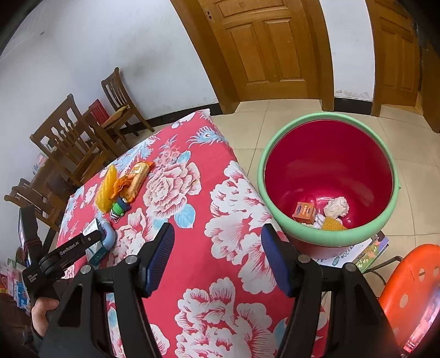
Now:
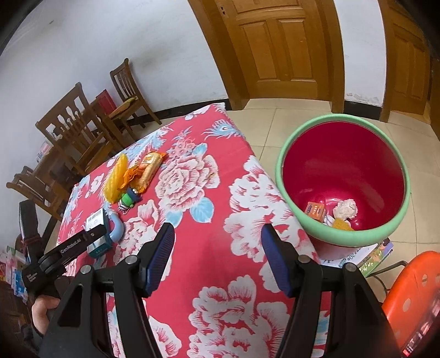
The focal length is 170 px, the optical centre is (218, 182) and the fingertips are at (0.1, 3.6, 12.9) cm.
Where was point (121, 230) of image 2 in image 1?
[113, 238]
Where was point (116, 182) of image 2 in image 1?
[106, 193]
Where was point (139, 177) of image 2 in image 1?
[128, 187]
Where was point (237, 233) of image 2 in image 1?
[217, 237]
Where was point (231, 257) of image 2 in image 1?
[211, 260]
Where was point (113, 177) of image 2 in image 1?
[103, 188]
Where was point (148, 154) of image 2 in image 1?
[136, 164]
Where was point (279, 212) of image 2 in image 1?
[257, 215]
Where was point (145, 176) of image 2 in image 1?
[133, 185]
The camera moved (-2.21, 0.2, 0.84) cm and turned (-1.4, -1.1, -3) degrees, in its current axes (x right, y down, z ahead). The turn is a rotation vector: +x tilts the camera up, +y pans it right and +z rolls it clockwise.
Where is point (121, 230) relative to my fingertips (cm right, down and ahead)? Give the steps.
Same point in image 1: (113, 238)
Lens distortion: too large to triangulate
Depth by eye ≈ 22.9 cm
Right of the camera ≈ -15.3 cm
Down from the camera ≈ 7.6 cm
Offset = (right, down, depth) − fingertips = (-15.3, 7.6, 22.9) − (0.1, 3.6, 12.9) = (-15.4, 4.0, 10.0) cm
Between the fingers? no
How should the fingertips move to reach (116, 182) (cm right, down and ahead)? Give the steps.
Same point in image 1: (106, 193)
Lens distortion: too large to triangulate
Depth by eye ≈ 24.8 cm
Right of the camera ≈ -17.3 cm
Down from the camera ≈ 0.0 cm
Offset = (right, down, depth) − fingertips = (-17.3, 0.0, 24.8) − (0.1, 3.6, 12.9) = (-17.4, -3.6, 11.9) cm
Between the fingers? no
